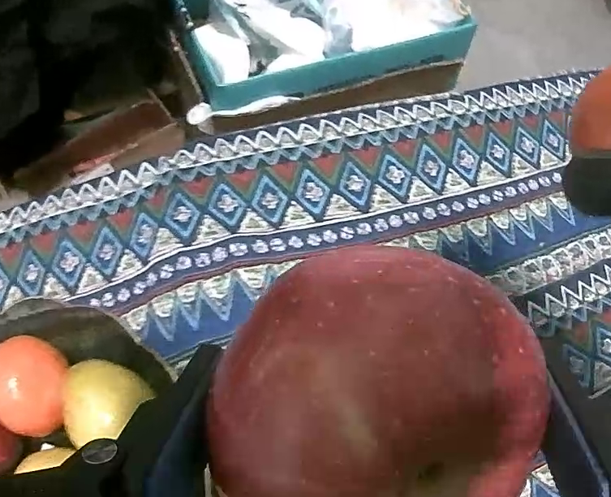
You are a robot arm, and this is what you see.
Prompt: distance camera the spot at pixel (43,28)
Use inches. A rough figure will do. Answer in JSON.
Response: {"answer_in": 21}

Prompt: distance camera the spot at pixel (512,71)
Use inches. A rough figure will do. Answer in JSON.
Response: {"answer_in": 42}

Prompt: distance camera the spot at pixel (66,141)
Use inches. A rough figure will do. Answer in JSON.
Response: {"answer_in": 29}

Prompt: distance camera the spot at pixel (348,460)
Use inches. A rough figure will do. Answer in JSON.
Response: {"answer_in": 3}

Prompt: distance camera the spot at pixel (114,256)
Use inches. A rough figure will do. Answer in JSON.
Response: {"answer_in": 15}

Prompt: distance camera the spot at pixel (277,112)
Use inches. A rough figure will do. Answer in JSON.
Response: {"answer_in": 21}

